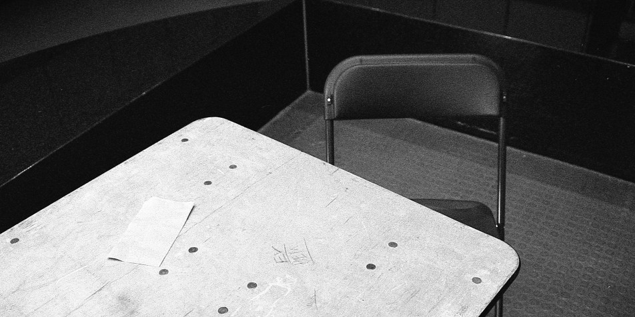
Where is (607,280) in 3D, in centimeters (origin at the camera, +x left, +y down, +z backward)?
(-99, 42, -228)

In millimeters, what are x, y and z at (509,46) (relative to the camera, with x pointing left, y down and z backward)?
(-795, -461, -2748)

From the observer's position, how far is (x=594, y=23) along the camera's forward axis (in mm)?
2600

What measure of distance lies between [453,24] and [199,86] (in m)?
1.11

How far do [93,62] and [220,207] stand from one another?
1.35m

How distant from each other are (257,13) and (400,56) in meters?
1.29

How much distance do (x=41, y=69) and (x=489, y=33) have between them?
5.81ft

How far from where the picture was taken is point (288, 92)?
11.1 ft

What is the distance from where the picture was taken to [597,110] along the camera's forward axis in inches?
106

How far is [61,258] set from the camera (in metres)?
1.31

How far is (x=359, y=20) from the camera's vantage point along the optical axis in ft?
10.3

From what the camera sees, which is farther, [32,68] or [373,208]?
[32,68]

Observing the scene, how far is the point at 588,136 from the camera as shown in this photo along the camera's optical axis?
277 centimetres

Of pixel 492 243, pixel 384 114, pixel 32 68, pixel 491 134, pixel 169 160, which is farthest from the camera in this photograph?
pixel 491 134

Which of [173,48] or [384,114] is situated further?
[173,48]

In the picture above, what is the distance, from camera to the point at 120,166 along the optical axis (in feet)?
5.23

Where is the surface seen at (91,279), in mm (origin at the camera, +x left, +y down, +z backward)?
(429, 229, -1260)

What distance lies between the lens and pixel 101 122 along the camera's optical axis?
7.50ft

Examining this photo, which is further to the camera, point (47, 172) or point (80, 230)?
point (47, 172)

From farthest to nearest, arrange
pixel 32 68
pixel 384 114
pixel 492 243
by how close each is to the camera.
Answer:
pixel 32 68, pixel 384 114, pixel 492 243

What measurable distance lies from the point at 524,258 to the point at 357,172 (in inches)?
32.0

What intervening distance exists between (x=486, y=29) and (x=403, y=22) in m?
0.38

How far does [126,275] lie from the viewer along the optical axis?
127 cm
